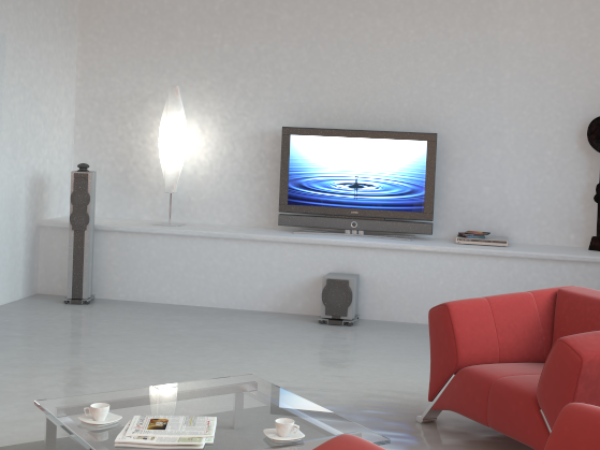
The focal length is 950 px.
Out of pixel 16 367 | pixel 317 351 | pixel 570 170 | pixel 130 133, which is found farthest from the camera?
pixel 130 133

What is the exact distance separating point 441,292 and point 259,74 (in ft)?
8.46

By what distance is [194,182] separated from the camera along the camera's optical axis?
8.81 metres

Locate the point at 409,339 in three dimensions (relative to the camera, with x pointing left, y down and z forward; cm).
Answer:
(-83, 86, 721)

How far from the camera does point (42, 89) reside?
27.5 ft

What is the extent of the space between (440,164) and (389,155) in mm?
495

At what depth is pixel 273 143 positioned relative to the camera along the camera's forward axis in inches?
339

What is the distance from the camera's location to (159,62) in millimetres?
8787

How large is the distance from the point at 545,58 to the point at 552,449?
553cm

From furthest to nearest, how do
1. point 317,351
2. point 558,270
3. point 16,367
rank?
1. point 558,270
2. point 317,351
3. point 16,367

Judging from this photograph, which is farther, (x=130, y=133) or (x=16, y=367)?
(x=130, y=133)

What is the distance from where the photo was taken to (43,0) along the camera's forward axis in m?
8.27

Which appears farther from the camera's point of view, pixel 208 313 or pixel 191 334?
pixel 208 313

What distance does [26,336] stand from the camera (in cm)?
688

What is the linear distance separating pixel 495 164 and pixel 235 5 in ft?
9.00

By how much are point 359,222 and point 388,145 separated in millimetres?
716

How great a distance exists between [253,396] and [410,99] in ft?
14.5

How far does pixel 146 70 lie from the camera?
8820 mm

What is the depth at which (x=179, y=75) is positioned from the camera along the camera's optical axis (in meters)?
8.75

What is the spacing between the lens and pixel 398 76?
8.31m

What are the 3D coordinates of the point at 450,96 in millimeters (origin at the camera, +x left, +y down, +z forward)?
(-1313, -1125, 8218)

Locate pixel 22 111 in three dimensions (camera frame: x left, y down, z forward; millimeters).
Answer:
(2330, -959, 8069)
